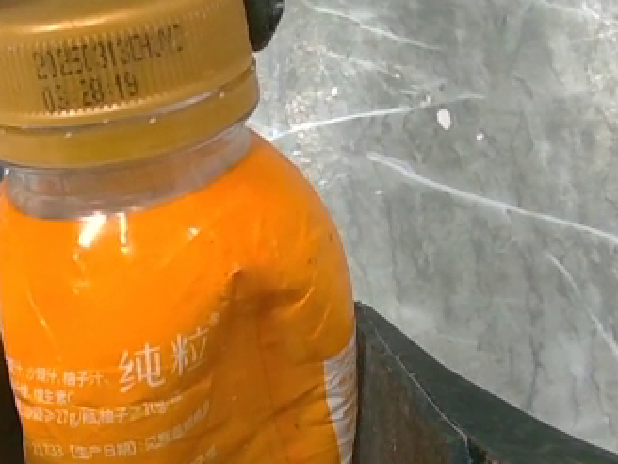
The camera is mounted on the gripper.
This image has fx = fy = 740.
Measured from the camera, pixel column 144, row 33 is 84 millimeters away.
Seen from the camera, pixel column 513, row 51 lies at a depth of 295 millimeters.
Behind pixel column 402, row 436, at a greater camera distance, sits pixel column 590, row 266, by 177 millimeters.
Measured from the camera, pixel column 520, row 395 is 283 millimeters away.
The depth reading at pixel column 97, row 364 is 92 millimeters.
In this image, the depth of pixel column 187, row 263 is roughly 94 millimeters.
